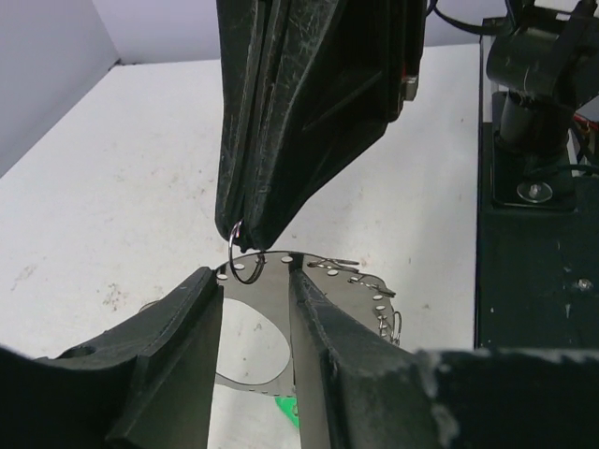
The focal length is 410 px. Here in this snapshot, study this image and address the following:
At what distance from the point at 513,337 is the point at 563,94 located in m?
0.215

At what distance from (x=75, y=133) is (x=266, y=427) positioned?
1.983 feet

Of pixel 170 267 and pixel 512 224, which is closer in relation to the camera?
pixel 512 224

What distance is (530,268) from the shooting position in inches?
14.43

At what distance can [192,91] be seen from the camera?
696 millimetres

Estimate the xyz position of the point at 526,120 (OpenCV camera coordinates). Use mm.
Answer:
(222, -102, 416)

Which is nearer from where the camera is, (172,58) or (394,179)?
(394,179)

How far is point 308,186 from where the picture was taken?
13.9 centimetres

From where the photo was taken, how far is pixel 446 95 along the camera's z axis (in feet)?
1.833

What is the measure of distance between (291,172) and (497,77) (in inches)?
13.81

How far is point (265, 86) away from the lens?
124 mm

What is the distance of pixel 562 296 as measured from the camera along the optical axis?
1.133ft

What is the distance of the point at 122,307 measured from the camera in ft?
1.341

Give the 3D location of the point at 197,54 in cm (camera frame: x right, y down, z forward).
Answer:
(-21.2, -35.2, 82.7)

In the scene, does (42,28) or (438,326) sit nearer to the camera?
(438,326)

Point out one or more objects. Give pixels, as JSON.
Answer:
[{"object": "green tag", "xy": [287, 410]}, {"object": "keyring", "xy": [233, 270]}]

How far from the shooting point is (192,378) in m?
0.090

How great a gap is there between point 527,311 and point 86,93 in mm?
827
